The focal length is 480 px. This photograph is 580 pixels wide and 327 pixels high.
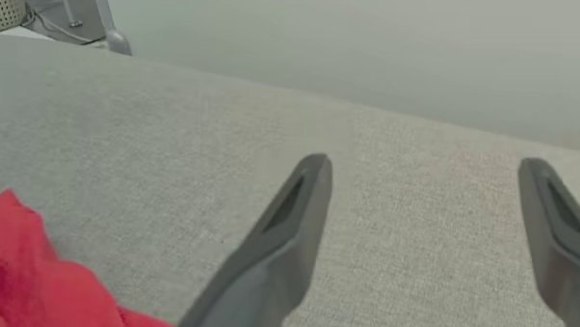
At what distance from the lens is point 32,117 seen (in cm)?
45.4

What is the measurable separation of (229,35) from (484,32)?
40.4 centimetres

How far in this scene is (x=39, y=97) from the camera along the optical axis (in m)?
0.484

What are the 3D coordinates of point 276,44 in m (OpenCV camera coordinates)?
(-0.019, -0.178, 0.729)

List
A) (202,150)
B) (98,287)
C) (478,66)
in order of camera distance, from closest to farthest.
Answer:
(98,287)
(202,150)
(478,66)

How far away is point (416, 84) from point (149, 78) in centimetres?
33.2

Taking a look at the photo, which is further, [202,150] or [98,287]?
[202,150]

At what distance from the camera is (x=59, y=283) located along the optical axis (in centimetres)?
27.4

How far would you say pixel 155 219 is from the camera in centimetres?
33.9

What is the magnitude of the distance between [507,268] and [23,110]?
0.417 metres

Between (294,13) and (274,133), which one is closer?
(274,133)

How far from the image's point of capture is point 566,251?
7.3cm

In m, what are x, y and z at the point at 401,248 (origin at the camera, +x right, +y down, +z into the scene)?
(0.069, 0.054, 0.298)

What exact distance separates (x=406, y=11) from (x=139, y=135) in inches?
13.83

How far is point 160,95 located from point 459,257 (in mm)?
315

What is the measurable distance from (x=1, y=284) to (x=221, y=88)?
26.6 centimetres

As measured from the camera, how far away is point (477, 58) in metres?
0.562

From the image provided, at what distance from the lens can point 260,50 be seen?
2.474ft

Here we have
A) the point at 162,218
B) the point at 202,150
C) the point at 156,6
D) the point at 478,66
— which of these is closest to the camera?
the point at 162,218

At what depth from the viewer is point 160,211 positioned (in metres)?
0.344

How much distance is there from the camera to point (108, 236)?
33.0cm

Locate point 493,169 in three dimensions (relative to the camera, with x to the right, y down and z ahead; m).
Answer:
(0.161, 0.006, 0.359)
